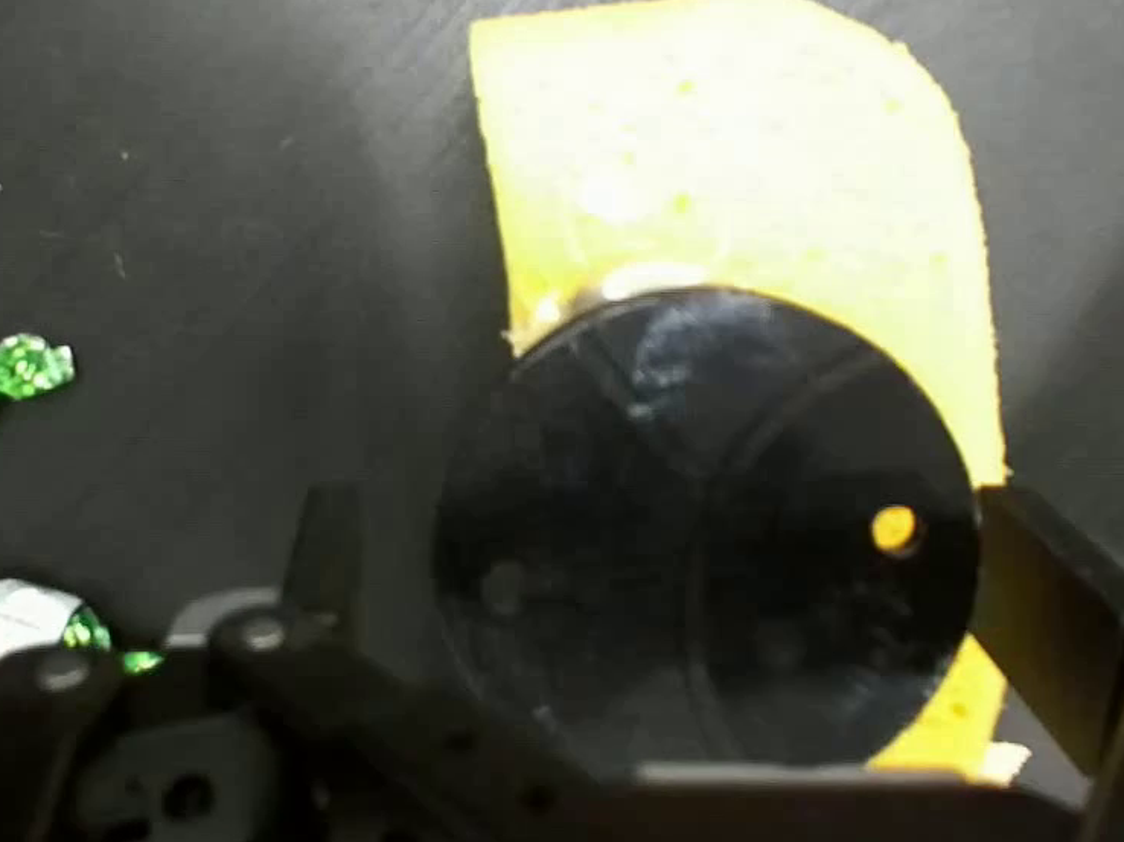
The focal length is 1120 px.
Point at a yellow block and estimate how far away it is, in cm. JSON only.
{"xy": [728, 149], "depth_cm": 16.9}
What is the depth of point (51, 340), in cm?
23.4
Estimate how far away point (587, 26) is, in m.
0.172
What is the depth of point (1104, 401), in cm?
21.7
